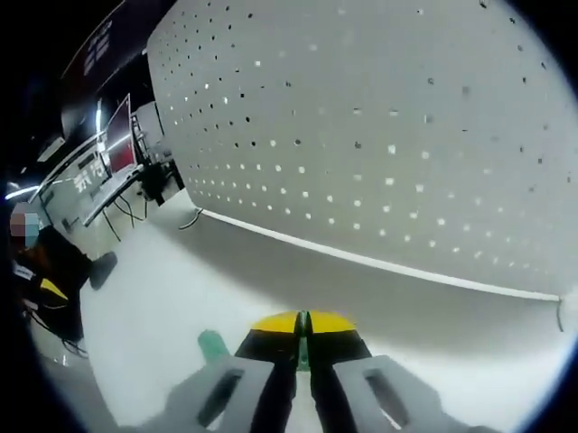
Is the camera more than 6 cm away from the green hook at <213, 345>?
yes
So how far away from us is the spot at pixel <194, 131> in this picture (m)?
roughly 0.205 m
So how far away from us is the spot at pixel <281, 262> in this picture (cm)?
roughly 22.1 cm
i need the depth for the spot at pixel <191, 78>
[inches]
roughly 5.9 in
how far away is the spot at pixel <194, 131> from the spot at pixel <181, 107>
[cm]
roughly 4.5 cm
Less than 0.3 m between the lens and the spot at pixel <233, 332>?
yes
